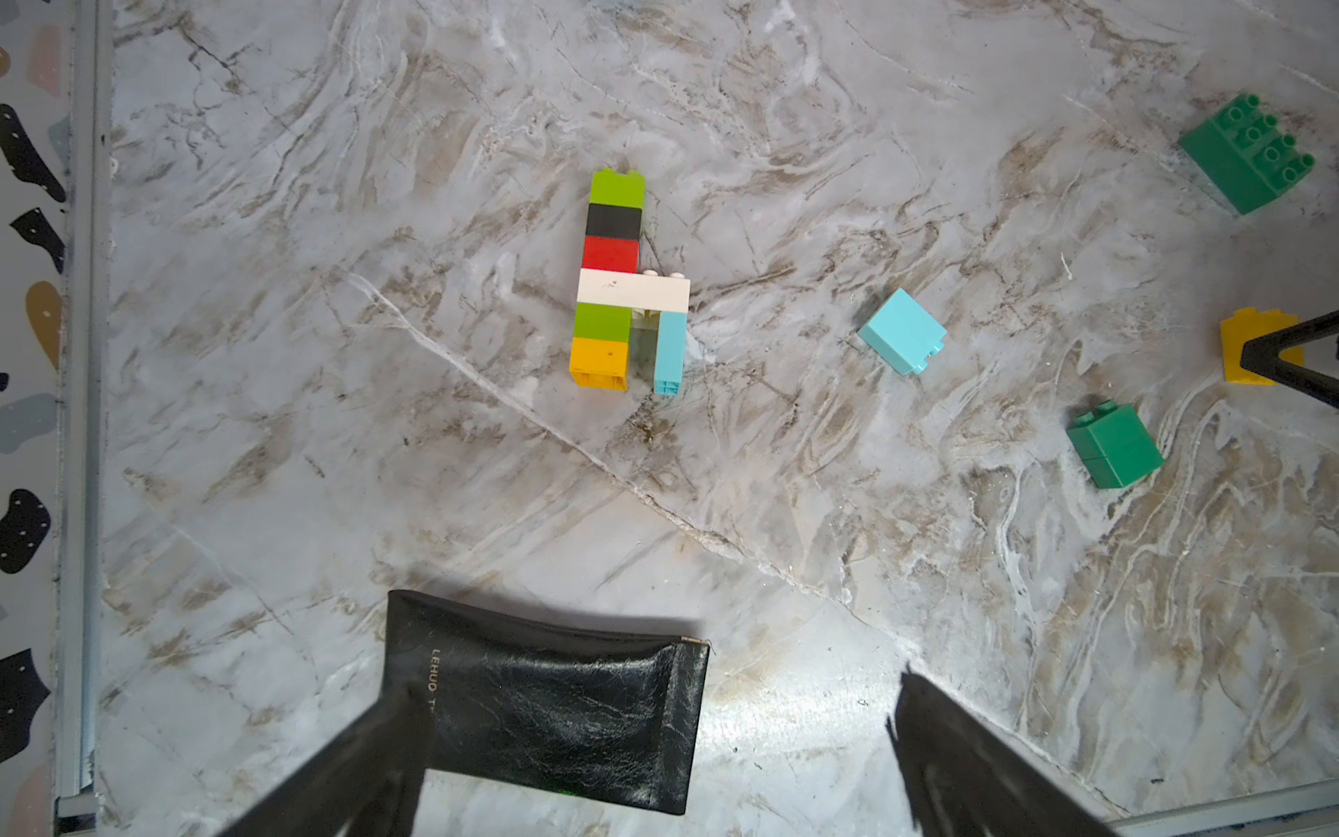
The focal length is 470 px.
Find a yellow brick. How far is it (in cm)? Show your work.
Location: (597, 356)
Edges: (571, 361), (626, 366)
Size in pixels = √((626 − 571)² + (366 − 361)²) = 55 px
Real size ≈ 3.1 cm
Distance = focal length × real size / size in pixels = 470 × 3.1 / 55 = 26.5 cm
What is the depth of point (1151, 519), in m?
0.29
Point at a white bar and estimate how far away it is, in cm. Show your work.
Location: (644, 291)
Edges: (579, 285), (688, 296)
Size in pixels = √((688 − 579)² + (296 − 285)²) = 110 px
Real size ≈ 6.4 cm
Distance = focal length × real size / size in pixels = 470 × 6.4 / 110 = 27.3 cm
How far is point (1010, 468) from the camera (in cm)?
29.5
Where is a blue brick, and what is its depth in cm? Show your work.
Location: (899, 333)
Edges: (879, 310), (928, 357)
Size in pixels = √((928 − 879)² + (357 − 310)²) = 68 px
Real size ≈ 4.1 cm
Distance = focal length × real size / size in pixels = 470 × 4.1 / 68 = 28.3 cm
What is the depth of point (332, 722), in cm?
26.7
